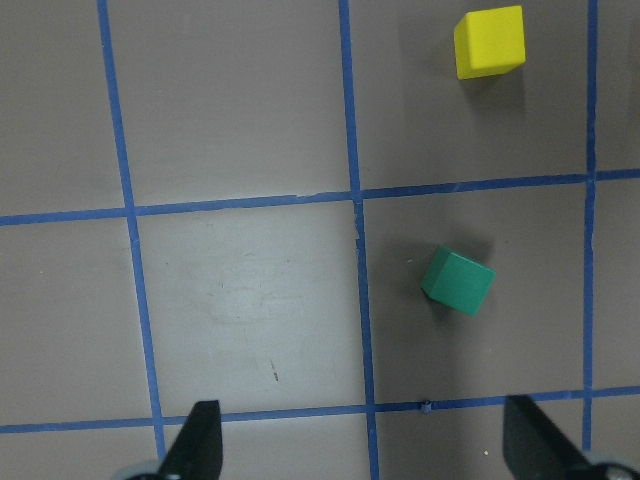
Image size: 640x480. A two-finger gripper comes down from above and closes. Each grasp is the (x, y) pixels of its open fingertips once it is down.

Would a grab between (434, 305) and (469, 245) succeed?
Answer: Yes

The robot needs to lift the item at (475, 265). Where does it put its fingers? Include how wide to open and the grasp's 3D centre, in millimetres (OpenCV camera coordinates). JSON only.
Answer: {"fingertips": [[413, 288], [495, 268]], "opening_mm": 85, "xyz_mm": [135, 38, 475]}

